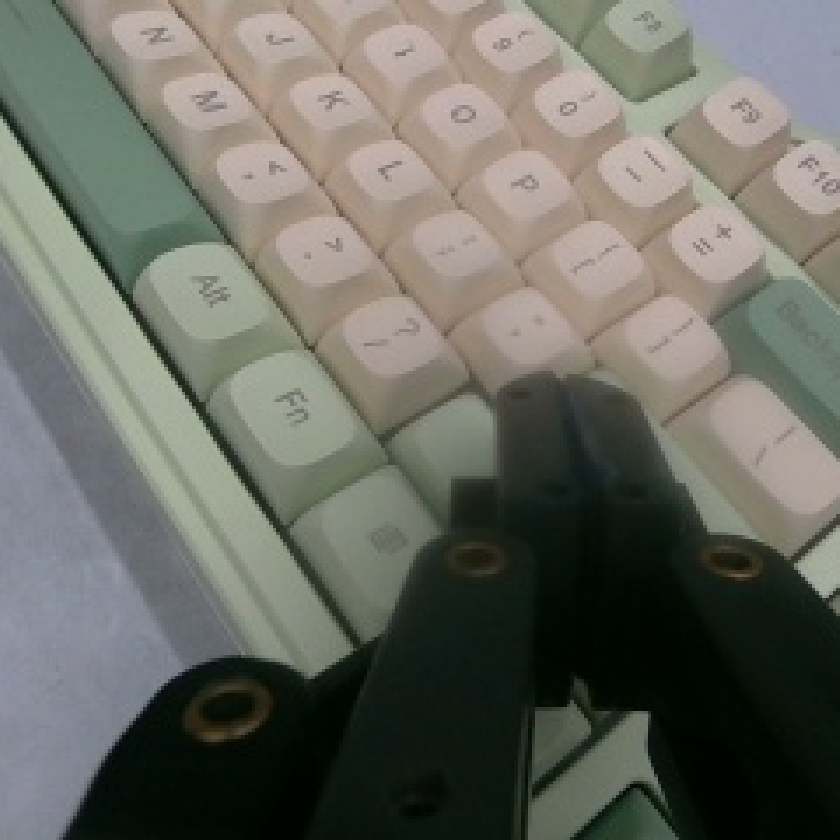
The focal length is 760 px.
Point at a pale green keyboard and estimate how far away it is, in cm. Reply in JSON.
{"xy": [344, 208], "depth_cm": 13.0}
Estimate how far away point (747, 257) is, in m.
0.130
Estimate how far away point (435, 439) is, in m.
0.108
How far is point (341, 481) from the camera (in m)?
0.106
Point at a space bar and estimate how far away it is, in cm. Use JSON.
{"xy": [134, 204], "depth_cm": 11.9}
